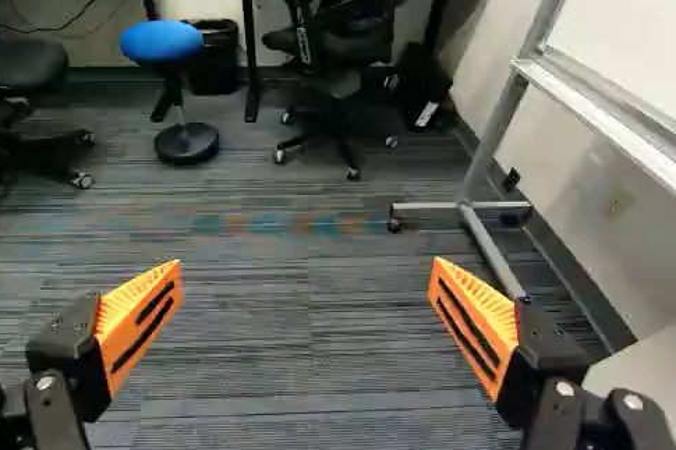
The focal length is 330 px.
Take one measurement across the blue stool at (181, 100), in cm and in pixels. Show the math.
Actual size ≈ 62.2 cm
Endpoints: (154, 21), (202, 161)
Size in pixels = √((202 - 154)² + (161 - 21)²) = 148 px
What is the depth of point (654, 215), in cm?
84.3
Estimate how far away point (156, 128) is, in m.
1.886
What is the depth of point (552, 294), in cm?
110.3
